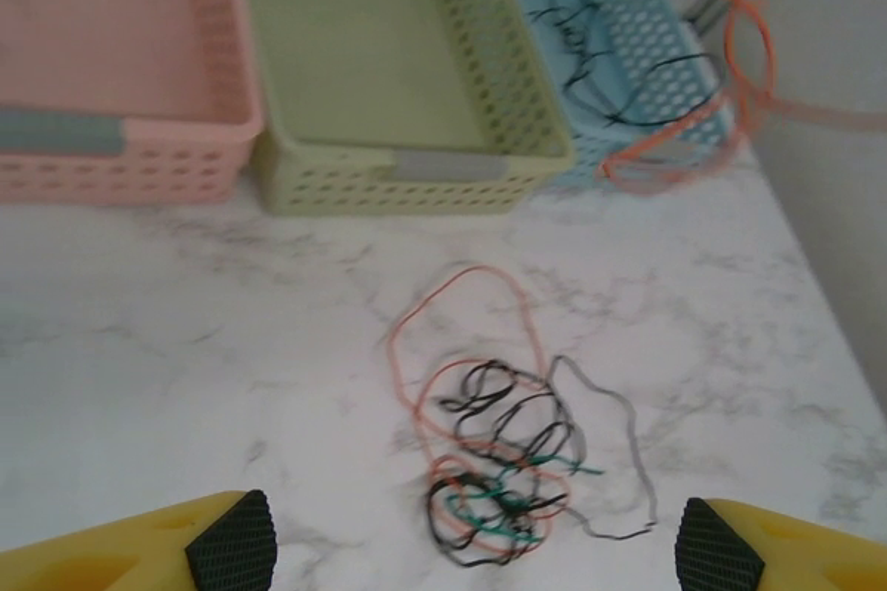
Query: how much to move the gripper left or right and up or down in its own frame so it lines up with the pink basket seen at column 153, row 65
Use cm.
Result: 21.1 to the left, 5.1 up
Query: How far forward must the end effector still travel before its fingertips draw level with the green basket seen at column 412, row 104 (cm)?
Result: 42.8
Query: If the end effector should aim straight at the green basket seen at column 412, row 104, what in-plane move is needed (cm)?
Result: 5.7 to the left, 1.7 up
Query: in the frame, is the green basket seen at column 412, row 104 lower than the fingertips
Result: no
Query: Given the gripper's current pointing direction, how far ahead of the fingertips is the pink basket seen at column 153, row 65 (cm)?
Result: 33.3
